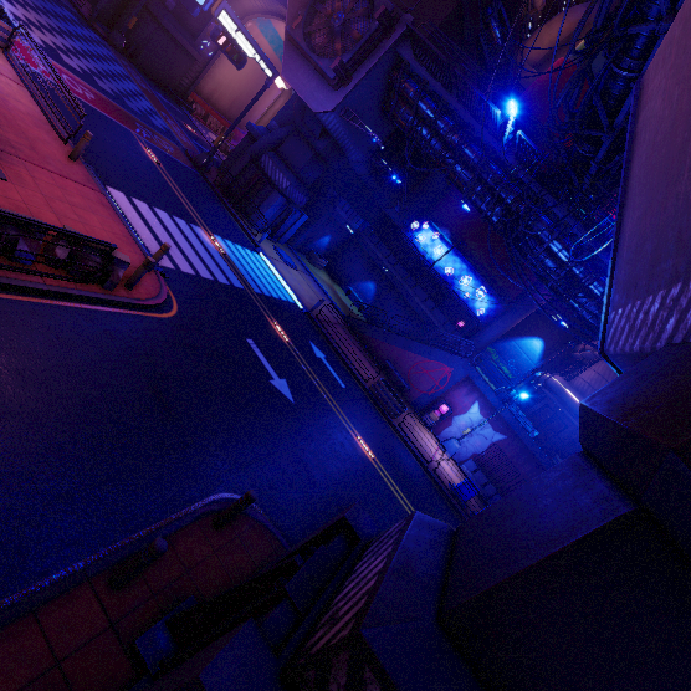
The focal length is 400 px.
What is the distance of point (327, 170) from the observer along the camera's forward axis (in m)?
29.2

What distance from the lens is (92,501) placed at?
6132 mm

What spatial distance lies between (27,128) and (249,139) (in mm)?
18427

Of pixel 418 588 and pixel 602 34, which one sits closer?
pixel 418 588

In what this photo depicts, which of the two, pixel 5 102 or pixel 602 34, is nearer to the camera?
pixel 602 34

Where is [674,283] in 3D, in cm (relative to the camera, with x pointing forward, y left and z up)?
(481, -389, 71)

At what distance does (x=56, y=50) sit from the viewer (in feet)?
65.4

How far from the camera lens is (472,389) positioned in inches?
1011

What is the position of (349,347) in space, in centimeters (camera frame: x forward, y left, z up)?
(2439, -26, -18)

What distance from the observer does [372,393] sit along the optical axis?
21437mm

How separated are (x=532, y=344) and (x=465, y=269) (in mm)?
11585

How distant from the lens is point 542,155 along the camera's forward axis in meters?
16.4

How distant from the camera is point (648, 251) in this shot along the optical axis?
5819mm

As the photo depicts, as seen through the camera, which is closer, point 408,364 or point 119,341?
point 119,341

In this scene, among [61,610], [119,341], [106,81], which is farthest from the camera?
[106,81]

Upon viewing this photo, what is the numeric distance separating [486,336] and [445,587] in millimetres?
35124

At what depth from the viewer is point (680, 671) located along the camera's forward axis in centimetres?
280

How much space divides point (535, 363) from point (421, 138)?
2820 cm

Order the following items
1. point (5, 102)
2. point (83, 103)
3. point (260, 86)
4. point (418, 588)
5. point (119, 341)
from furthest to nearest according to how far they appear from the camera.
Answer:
point (260, 86) > point (83, 103) > point (5, 102) > point (119, 341) > point (418, 588)

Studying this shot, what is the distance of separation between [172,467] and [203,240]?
12626 mm

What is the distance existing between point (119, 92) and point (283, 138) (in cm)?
967

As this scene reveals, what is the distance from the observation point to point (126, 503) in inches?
257

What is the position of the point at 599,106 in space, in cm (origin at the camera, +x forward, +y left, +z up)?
(1403, -858, 803)
